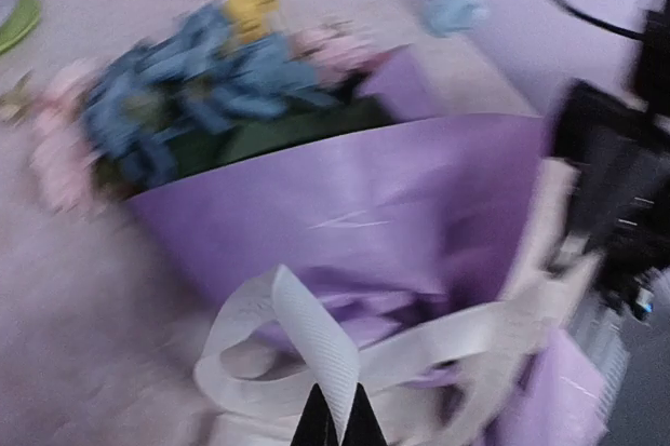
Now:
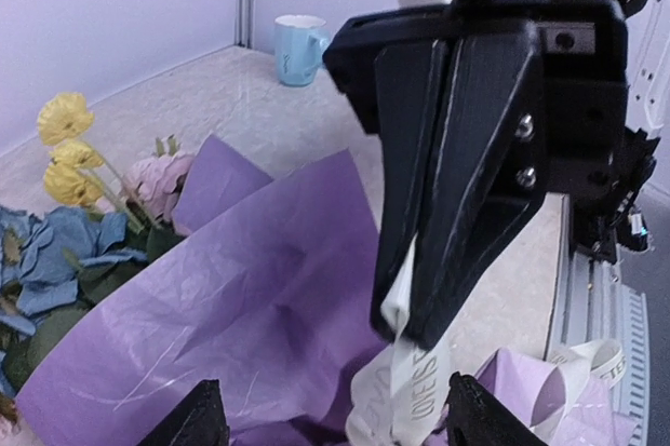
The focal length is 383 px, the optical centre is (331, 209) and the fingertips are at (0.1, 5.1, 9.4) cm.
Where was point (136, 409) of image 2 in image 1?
[333, 235]
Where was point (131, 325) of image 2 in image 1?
[363, 164]
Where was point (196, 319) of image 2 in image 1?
[404, 183]
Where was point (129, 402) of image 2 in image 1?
[330, 227]
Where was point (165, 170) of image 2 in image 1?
[347, 50]
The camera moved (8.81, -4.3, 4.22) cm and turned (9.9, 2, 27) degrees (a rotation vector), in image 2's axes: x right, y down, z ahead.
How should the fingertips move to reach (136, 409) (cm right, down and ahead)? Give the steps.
Same point in image 1: (333, 235)
Lens distortion: too large to triangulate
Depth by eye ≈ 12.9 cm
Right of the camera ≈ -8.1 cm
Down from the camera ≈ 8.3 cm
Offset = (right, down, depth) - fingertips = (-8.1, 8.3, 12.9) - (0.1, 5.1, 9.4) = (-8.2, 3.2, 3.5) cm
Between the fingers? no
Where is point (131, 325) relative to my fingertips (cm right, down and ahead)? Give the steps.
Same point in image 1: (363, 164)
Lens distortion: too large to triangulate
Depth by eye ≈ 13.8 cm
Right of the camera ≈ -8.3 cm
Down from the camera ≈ 4.8 cm
Offset = (right, down, depth) - fingertips = (-8.3, 4.8, 13.8) - (0.1, 5.1, 9.4) = (-8.4, -0.3, 4.4) cm
Between the fingers? no
